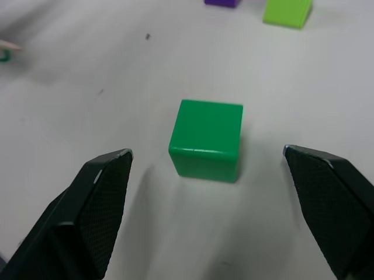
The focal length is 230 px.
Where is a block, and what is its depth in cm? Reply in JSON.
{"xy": [206, 140], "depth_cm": 10.0}
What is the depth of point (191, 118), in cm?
10.7
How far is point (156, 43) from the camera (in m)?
0.191
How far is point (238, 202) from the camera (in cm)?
11.2
